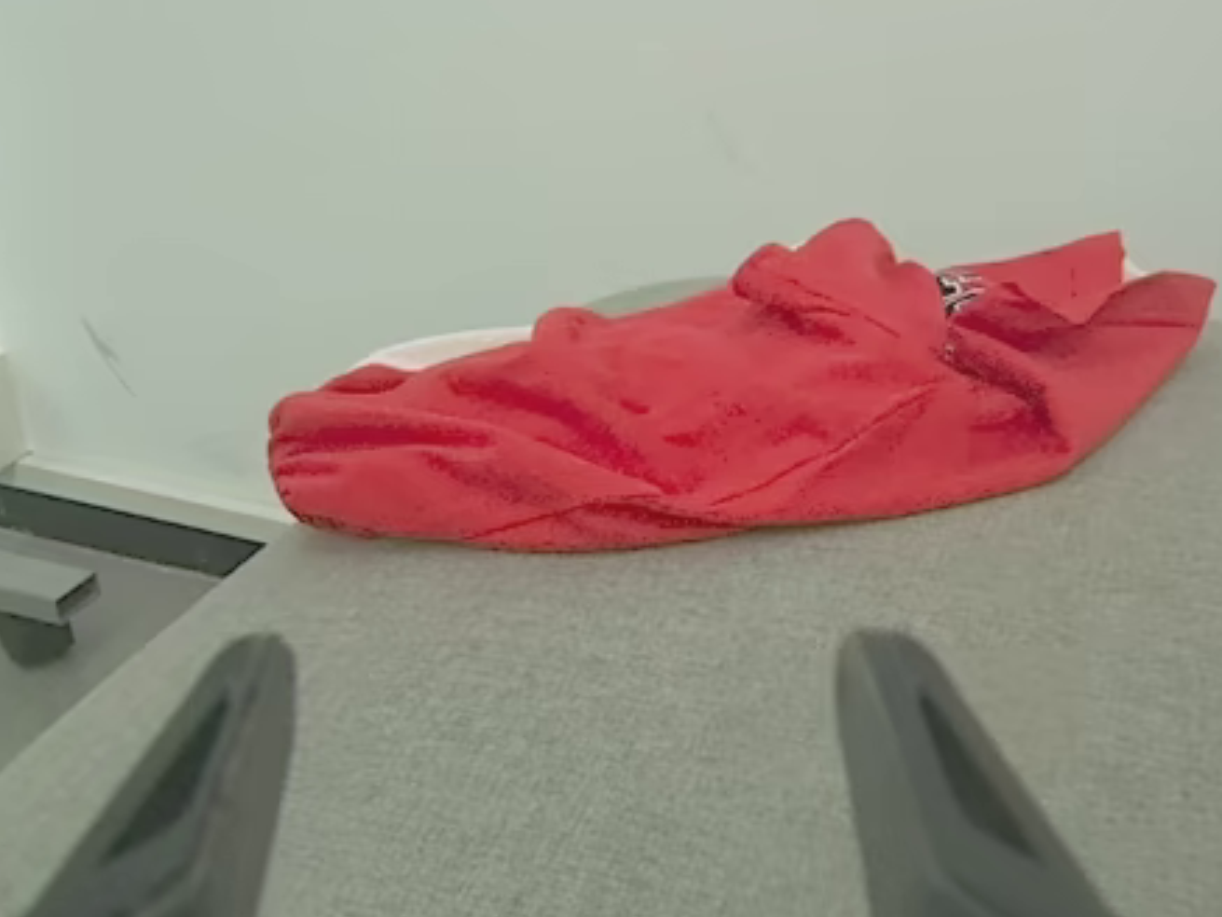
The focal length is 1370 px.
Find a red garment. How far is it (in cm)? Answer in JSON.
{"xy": [851, 390], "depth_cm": 39.7}
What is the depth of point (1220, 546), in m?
0.35
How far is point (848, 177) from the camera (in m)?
0.70
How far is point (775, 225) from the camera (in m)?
0.73
